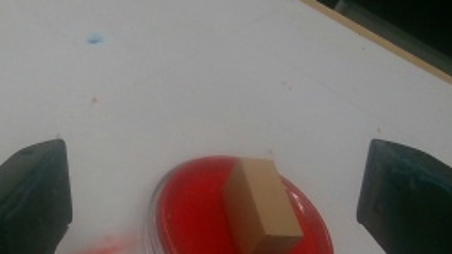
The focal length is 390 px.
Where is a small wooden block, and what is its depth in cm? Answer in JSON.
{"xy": [267, 230], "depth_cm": 12.7}
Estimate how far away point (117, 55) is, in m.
0.24
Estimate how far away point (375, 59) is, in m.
0.37
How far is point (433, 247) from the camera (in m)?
0.07
